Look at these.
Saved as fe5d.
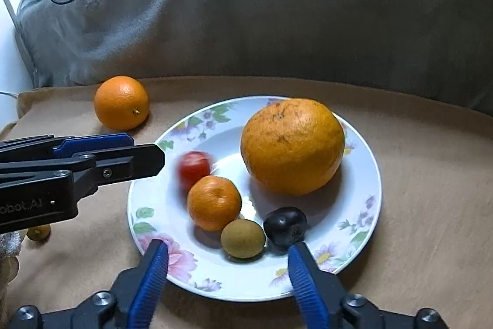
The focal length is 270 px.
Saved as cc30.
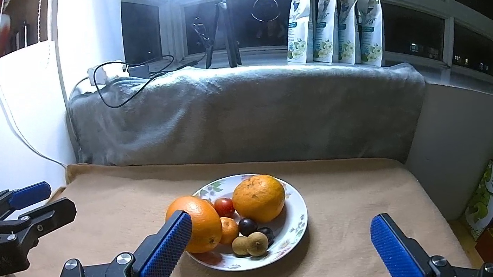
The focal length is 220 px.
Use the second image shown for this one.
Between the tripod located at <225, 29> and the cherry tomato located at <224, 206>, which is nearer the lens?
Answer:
the cherry tomato
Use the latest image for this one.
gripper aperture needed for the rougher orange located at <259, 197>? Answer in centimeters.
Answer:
7.2 centimetres
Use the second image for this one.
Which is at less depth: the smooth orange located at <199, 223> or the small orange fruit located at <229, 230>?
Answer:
the smooth orange
